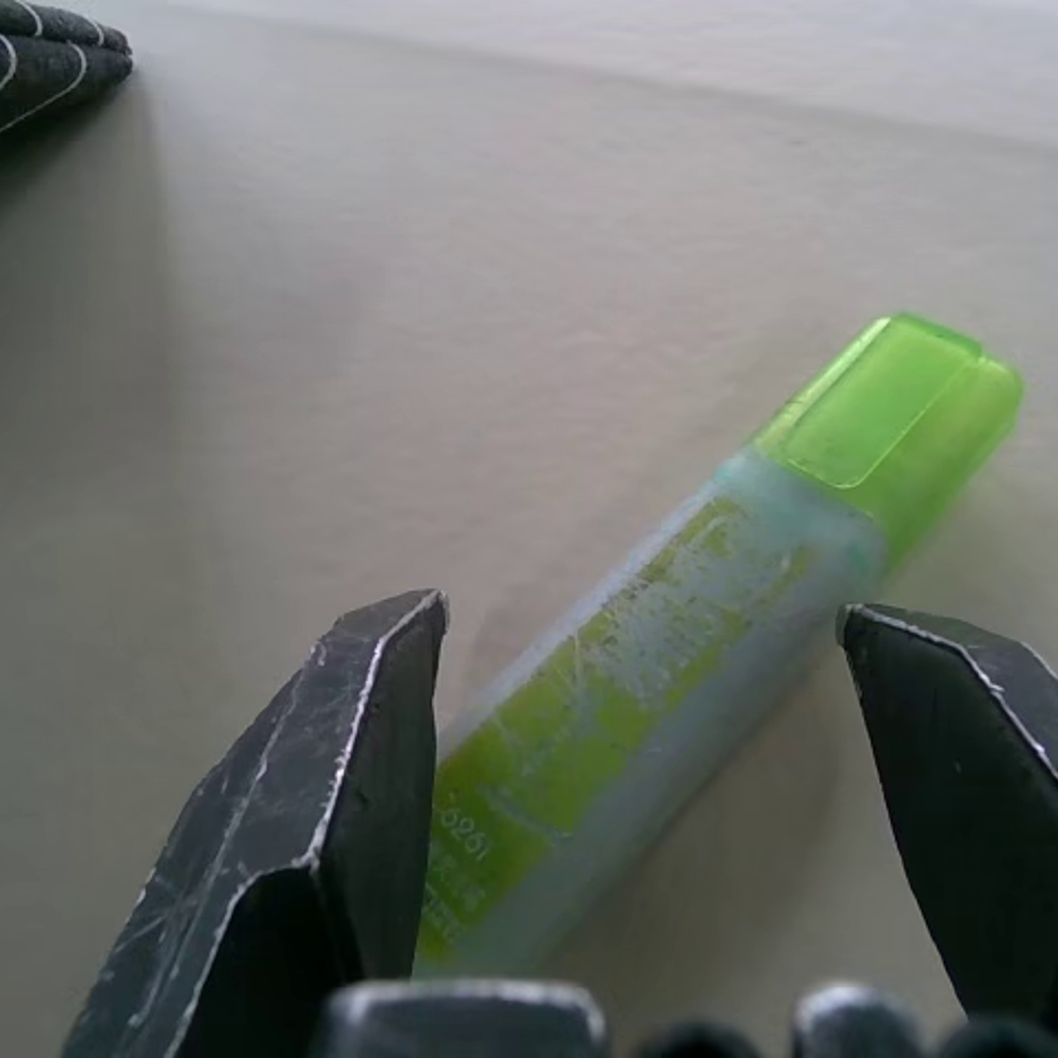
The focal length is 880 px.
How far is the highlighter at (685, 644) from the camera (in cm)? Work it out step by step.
Actual span ≈ 2.5 cm
Edges: (614, 576), (762, 717)
Span in the image = sqrt((762 - 614)^2 + (717 - 576)^2) = 204 px
Depth = focal length * actual span / span in the image = 880 * 2.5 / 204 = 10.8 cm
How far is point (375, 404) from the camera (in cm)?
13.9
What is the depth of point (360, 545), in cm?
12.6
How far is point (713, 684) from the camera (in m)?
0.102
